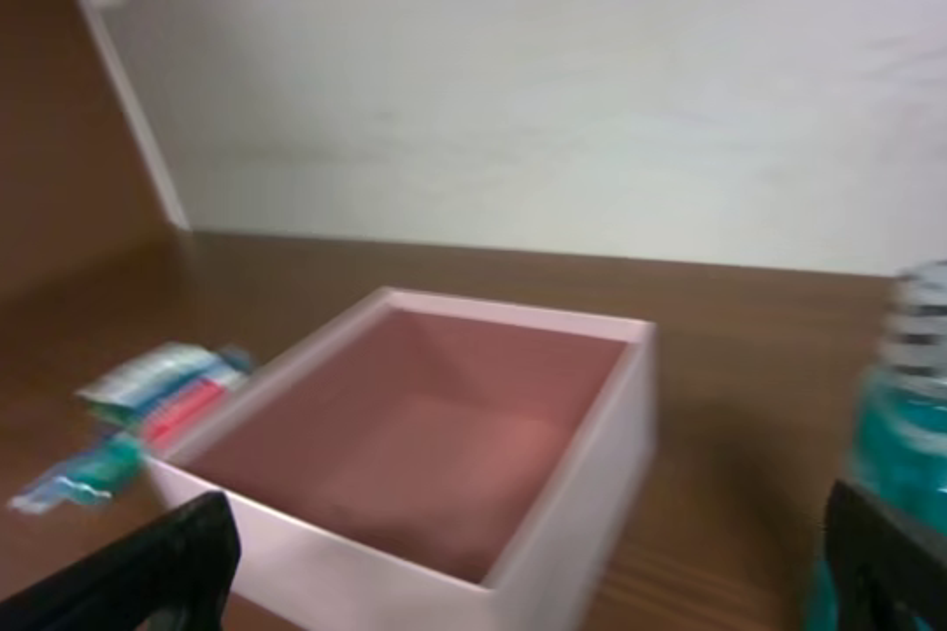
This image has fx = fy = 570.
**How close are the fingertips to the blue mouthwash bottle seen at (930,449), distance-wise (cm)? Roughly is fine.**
13 cm

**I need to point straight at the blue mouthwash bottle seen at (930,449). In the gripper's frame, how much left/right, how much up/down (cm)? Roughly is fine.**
12 cm to the right and 3 cm down

